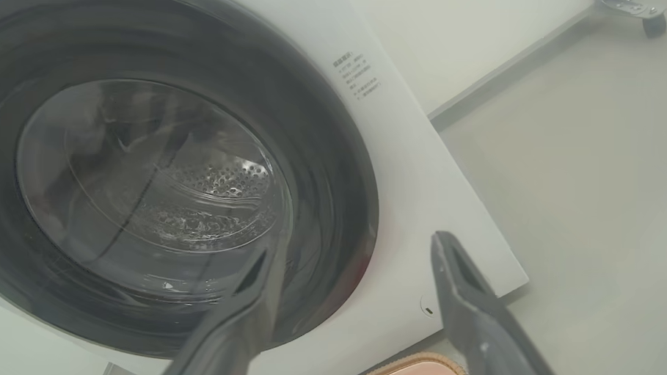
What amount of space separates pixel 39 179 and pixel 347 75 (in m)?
0.34

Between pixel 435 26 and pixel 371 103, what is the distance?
63.0cm

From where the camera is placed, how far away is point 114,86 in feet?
1.18

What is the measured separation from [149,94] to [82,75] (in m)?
0.06

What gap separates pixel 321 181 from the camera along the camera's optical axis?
362mm

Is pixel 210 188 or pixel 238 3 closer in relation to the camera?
pixel 238 3

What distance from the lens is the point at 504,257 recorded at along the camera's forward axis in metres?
0.49

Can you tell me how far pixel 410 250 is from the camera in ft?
1.55

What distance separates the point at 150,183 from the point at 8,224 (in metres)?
0.14

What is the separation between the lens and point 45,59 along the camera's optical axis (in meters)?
0.32

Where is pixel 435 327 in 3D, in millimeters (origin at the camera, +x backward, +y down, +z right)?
(-563, 226, 164)

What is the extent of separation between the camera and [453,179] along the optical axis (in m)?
0.42

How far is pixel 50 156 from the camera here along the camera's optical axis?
1.258ft

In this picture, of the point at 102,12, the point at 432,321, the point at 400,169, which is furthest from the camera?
the point at 432,321

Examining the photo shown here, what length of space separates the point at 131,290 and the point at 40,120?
22.5cm

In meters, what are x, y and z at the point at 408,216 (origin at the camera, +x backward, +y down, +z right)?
(-0.442, 0.036, 0.092)

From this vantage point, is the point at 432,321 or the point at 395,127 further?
the point at 432,321

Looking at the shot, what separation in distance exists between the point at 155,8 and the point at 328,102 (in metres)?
0.15

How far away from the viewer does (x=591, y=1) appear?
2.896ft

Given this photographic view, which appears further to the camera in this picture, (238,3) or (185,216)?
(185,216)

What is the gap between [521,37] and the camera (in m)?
0.91

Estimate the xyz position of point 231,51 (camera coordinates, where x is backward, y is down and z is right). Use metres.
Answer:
(-0.299, -0.107, -0.081)

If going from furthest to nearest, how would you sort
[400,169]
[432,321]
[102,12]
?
[432,321] → [400,169] → [102,12]
